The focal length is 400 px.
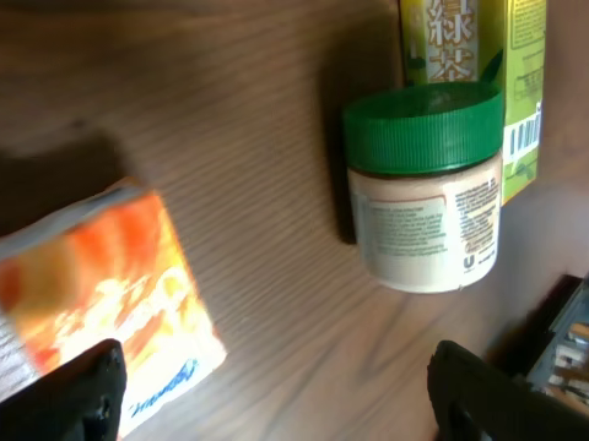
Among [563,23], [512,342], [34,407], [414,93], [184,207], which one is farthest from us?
[512,342]

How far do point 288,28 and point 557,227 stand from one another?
411 mm

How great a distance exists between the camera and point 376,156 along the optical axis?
16.4 centimetres

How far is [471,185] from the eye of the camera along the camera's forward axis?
0.525ft

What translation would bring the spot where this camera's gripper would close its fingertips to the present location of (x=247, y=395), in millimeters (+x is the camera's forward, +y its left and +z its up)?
(105, 18, -54)

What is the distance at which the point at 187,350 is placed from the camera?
0.14m

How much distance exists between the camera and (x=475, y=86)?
0.569ft

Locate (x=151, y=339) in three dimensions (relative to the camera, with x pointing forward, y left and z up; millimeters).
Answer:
(125, 46, -38)

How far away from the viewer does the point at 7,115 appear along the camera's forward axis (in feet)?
0.36

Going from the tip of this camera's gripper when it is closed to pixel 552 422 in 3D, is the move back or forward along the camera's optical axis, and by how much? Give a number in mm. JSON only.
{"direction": "back", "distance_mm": 37}

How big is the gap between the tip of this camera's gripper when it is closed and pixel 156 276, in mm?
48

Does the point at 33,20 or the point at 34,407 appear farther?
the point at 33,20

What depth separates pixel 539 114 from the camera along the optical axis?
0.20 metres

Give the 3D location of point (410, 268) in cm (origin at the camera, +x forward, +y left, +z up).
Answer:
(17.7, -5.0, -2.1)

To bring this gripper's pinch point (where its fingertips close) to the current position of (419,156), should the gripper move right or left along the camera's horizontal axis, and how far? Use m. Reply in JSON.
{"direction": "right", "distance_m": 0.054}

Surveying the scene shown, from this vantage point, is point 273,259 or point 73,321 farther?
point 273,259

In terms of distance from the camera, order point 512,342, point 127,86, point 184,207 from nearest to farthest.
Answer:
1. point 127,86
2. point 184,207
3. point 512,342

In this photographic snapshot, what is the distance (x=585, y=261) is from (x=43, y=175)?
0.65 metres

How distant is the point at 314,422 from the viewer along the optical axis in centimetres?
24.3

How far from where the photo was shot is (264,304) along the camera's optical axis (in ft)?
0.63

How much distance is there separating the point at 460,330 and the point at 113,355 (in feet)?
1.04

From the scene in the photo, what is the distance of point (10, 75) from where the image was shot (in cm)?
10.8

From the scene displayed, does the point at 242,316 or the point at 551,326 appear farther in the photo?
the point at 551,326

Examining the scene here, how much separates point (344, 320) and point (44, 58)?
19.3 cm

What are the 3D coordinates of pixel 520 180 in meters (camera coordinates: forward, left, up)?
(0.209, -0.116, 0.020)

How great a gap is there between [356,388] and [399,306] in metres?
0.06

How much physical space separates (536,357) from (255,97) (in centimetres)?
42.9
